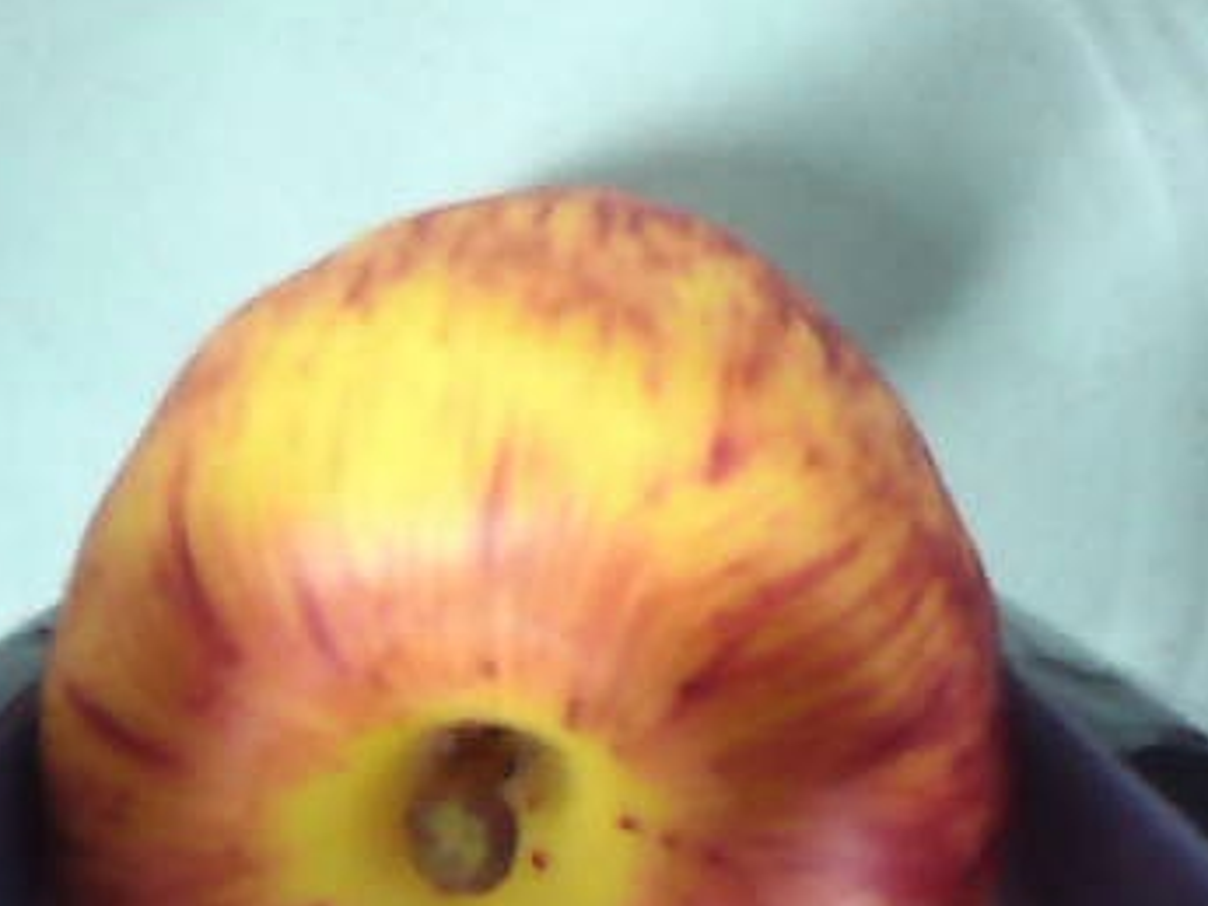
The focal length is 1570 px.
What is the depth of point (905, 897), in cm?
9.2
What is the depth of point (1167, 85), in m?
0.156
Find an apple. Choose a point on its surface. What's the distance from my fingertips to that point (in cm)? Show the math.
Where the fingertips would meet: pixel (530, 624), depth ≈ 13.4 cm
Apple: pixel (523, 666), depth ≈ 8.8 cm
Ahead = object depth − fingertip depth = 8.8 − 13.4 = -4.6 cm
Right of the fingertips ≈ 0.0 cm
Down from the fingertips ≈ -0.7 cm
Total distance = √(ahead² + right² + down²) = √((-4.6)² + 0.0² + (-0.7)²) = 4.7 cm
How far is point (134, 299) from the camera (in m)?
0.164
